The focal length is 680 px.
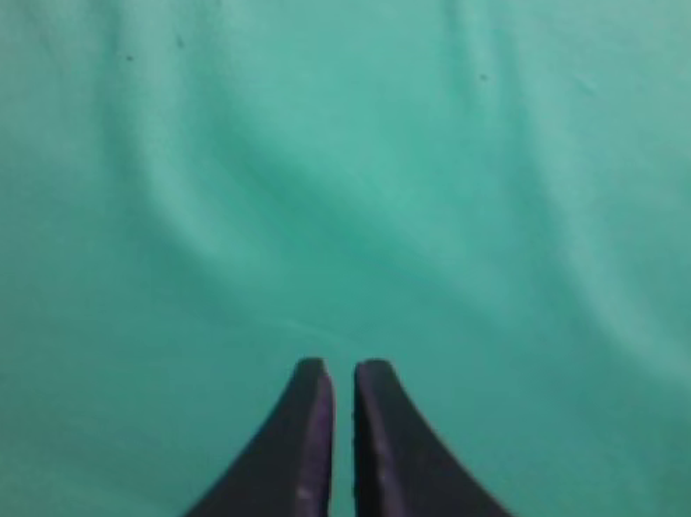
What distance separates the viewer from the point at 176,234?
0.871 ft

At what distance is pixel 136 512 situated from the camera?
0.868 ft

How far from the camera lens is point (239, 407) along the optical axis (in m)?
0.266

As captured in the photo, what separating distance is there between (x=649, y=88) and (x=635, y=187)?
1.59 inches

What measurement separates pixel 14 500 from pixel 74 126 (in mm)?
142

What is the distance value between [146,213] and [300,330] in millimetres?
75

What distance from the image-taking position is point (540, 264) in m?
0.269

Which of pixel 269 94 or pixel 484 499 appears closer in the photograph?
pixel 484 499

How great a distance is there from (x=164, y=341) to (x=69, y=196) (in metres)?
0.067

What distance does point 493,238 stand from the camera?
269 millimetres

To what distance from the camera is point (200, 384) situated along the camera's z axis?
26.6 cm

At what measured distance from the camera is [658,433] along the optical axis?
10.56 inches

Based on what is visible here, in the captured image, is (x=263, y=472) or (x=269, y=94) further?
(x=269, y=94)

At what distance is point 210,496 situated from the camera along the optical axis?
0.076m

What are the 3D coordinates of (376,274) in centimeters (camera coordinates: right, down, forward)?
(1.2, 0.6, 26.8)

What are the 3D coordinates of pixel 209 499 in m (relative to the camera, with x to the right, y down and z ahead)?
(-0.014, 0.025, 0.075)

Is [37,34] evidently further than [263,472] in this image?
Yes

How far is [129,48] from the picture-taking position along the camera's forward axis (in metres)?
0.268

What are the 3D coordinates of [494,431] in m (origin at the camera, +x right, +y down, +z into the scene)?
(0.057, 0.065, 0.269)

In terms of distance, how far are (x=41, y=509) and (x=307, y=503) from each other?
22.7 cm

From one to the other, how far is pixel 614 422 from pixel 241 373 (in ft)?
0.469
